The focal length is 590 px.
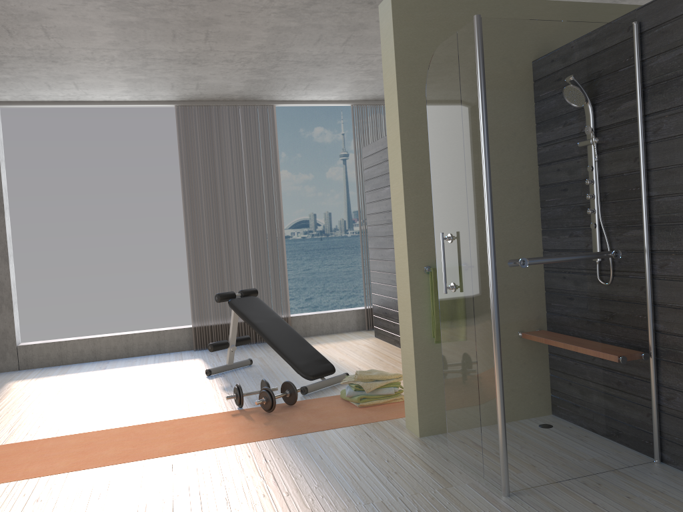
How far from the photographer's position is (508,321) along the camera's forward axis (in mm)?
2563

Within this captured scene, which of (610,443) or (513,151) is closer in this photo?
(513,151)

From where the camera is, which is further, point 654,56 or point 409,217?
point 409,217

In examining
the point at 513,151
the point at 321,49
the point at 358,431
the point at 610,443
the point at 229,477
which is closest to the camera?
the point at 513,151

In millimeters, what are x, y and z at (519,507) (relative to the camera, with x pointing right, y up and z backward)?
(745, -1051, -2469)

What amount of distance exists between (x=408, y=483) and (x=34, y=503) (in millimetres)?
1799

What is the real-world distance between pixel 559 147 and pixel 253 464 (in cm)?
221

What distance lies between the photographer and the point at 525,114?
257 cm

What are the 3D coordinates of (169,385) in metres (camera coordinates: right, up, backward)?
(-1.47, -1.11, -5.05)

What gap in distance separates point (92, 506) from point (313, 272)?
34558mm

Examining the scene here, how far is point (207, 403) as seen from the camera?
4424 millimetres

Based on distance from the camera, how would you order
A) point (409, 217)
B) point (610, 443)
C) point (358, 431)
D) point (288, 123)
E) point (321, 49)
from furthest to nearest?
point (288, 123)
point (321, 49)
point (358, 431)
point (409, 217)
point (610, 443)

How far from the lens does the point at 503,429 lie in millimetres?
2562

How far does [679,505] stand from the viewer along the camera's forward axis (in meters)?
2.40

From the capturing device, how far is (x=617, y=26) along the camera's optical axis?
2.70 metres

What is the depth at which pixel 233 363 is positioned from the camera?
216 inches

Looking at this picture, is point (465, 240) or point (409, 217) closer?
point (465, 240)

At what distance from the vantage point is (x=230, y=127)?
6713 mm

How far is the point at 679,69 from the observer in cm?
255

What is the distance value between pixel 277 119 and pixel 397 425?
35.4m

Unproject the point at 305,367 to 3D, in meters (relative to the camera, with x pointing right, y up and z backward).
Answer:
(-0.28, -0.87, -4.62)

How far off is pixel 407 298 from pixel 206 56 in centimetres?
293

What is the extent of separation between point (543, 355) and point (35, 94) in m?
5.43
